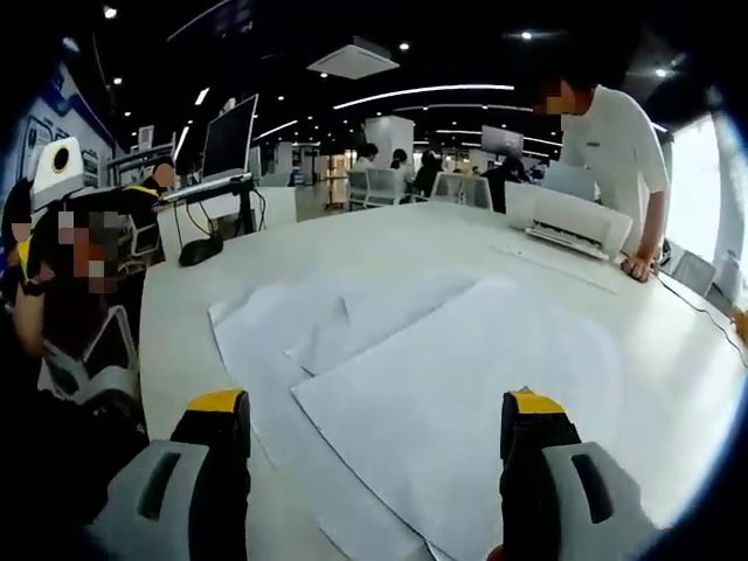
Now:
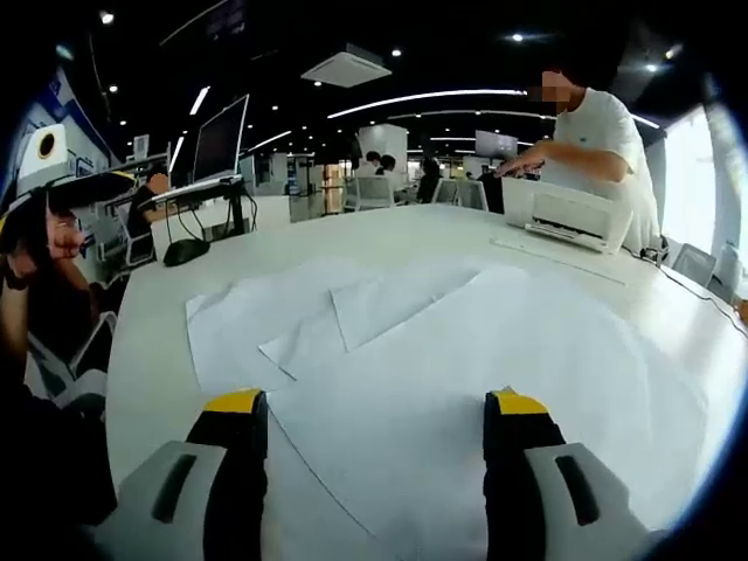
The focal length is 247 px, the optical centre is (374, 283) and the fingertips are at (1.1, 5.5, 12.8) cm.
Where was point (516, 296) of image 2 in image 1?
[511, 306]
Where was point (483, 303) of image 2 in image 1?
[479, 312]
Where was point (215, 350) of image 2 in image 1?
[244, 353]
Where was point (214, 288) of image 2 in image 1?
[233, 292]
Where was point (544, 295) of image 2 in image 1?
[536, 305]
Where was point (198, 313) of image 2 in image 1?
[222, 319]
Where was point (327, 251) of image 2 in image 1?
[337, 255]
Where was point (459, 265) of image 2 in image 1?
[461, 274]
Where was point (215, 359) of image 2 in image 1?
[245, 361]
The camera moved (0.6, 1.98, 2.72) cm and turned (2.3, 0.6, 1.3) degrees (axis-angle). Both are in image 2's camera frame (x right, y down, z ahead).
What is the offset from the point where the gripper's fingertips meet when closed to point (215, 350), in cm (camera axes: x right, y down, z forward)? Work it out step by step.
In image 1: (244, 353)
Lens distortion: too large to triangulate
Estimated depth ≈ 14.6 cm
Right of the camera ≈ -11.5 cm
Down from the camera ≈ 4.8 cm
From the fingertips = (right, down, depth) - fingertips = (-11.5, 4.8, 14.6) - (1.1, 5.5, 12.8) = (-12.6, -0.7, 1.8) cm
Would closing now pinch that exact spot? no
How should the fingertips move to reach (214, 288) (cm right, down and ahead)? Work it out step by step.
In image 1: (233, 292)
Lens distortion: too large to triangulate
Estimated depth ≈ 23.9 cm
Right of the camera ≈ -18.3 cm
Down from the camera ≈ 0.5 cm
From the fingertips = (right, down, depth) - fingertips = (-18.3, 0.5, 23.9) - (1.1, 5.5, 12.8) = (-19.4, -5.0, 11.1) cm
Would closing now pinch that exact spot? no
